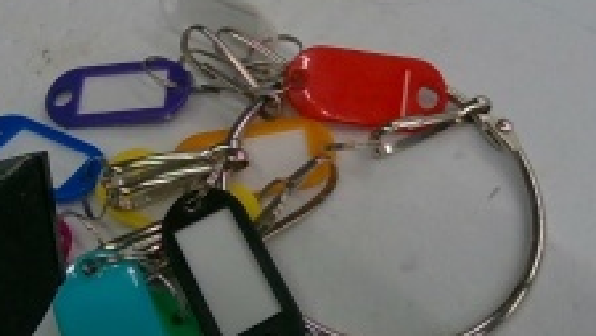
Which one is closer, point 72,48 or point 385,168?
point 385,168

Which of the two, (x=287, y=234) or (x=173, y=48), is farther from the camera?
(x=173, y=48)

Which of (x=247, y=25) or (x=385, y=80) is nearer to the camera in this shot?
(x=385, y=80)

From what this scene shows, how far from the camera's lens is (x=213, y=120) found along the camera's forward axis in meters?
0.176

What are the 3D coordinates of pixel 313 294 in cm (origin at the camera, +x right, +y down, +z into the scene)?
(0.4, 3.2, 14.6)

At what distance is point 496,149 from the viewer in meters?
0.169

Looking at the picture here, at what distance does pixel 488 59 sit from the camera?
0.189 meters

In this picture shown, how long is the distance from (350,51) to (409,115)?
0.025 m

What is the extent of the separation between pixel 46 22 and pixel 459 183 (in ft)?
0.506

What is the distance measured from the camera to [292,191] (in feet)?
0.518

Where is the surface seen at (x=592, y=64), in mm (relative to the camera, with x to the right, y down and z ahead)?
(93, -33, 186)

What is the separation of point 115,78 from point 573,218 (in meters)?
0.142

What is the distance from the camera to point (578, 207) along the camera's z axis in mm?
158

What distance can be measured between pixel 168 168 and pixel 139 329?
0.044 metres

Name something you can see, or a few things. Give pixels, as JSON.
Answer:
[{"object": "key ring", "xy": [488, 271]}]

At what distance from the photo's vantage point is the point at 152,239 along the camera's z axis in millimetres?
141

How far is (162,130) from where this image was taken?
0.175 metres

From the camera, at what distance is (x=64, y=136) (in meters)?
0.171
